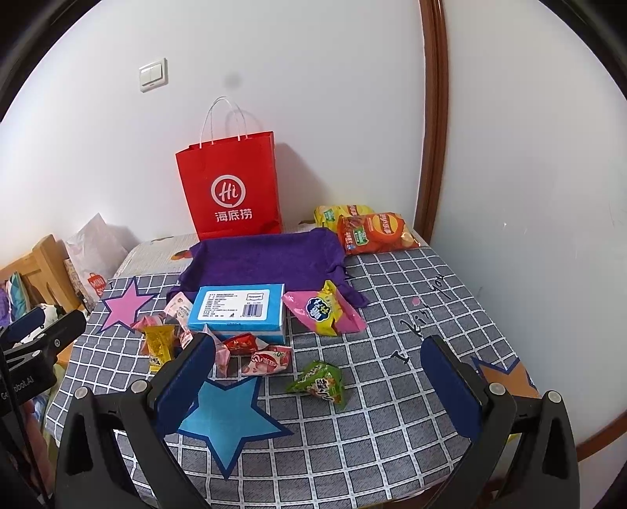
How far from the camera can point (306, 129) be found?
1.877 feet

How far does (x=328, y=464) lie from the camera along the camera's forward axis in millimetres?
218

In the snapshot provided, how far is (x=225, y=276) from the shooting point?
50.3cm

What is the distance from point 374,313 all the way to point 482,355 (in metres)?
0.214

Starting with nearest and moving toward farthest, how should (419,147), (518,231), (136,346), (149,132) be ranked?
(136,346)
(518,231)
(149,132)
(419,147)

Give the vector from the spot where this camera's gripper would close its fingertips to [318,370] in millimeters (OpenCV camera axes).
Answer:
(-1, 94, 156)

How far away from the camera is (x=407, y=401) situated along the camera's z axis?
10.87 inches

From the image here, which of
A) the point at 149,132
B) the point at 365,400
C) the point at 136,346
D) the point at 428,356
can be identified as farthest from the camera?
the point at 149,132

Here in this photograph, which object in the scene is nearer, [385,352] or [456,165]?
[385,352]

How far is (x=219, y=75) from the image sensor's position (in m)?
0.436

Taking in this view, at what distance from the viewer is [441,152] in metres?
0.602

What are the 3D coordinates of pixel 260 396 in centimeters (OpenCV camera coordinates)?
(-8.0, 17.9, 29.2)

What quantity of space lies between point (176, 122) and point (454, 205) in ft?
2.714

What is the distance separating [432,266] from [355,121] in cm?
43.7

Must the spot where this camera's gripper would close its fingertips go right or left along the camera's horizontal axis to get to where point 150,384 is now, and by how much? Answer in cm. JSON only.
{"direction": "left", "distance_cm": 6.2}

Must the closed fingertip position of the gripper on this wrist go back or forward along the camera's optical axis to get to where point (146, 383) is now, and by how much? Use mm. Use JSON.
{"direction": "back", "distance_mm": 66}

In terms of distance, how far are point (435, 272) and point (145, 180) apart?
82.9 cm

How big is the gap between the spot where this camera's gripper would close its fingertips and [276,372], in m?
0.228

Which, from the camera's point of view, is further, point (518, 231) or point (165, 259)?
point (165, 259)

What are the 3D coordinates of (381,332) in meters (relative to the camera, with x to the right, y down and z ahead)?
(0.105, 0.109, 0.380)

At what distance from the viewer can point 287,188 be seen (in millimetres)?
664

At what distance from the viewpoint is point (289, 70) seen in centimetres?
46.5

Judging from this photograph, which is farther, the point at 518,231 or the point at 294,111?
the point at 294,111

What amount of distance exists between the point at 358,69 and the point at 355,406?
29.42 inches

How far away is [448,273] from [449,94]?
1.702 ft

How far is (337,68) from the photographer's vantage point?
47.7cm

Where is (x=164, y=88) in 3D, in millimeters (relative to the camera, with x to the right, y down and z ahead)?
(-413, -477, 412)
